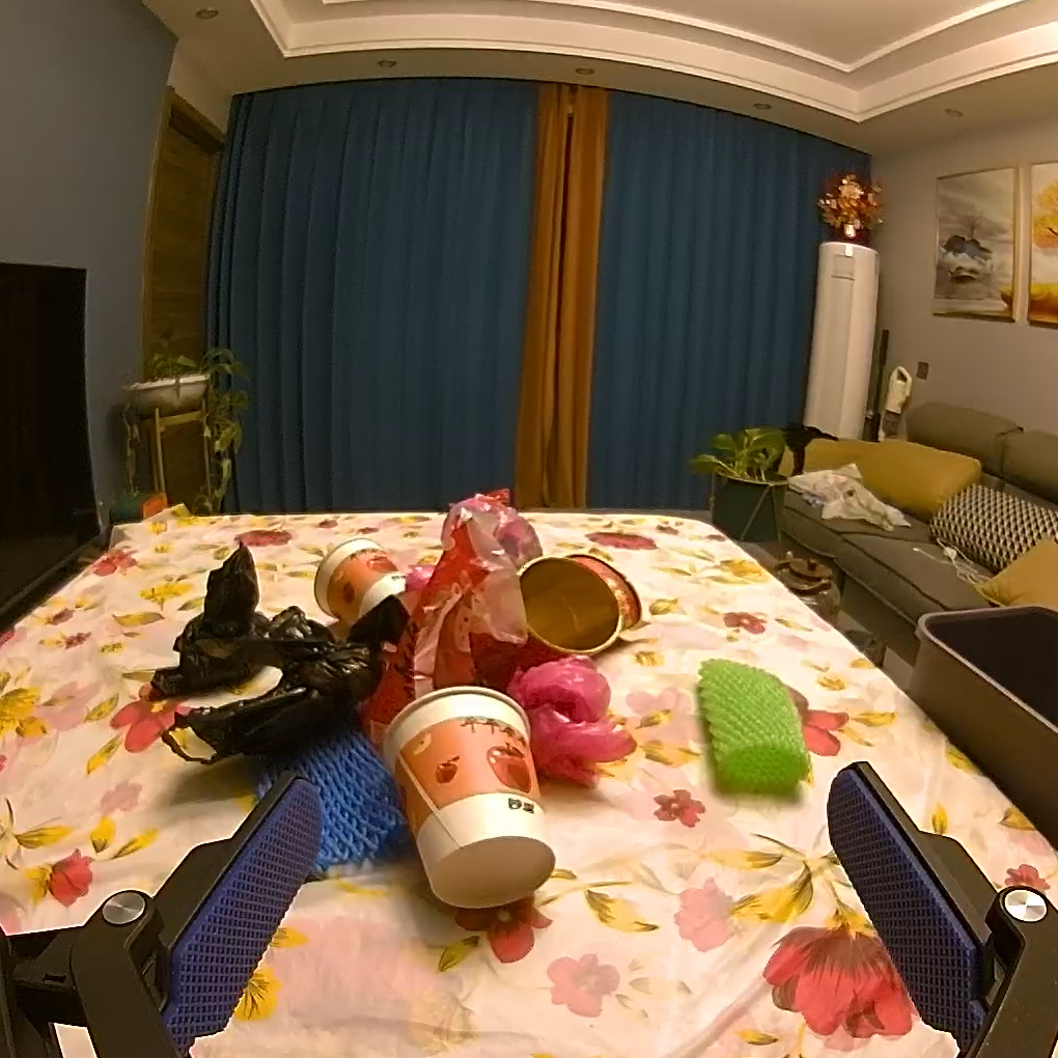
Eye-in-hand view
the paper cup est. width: 5.8 centimetres
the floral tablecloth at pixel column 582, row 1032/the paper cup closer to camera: The floral tablecloth
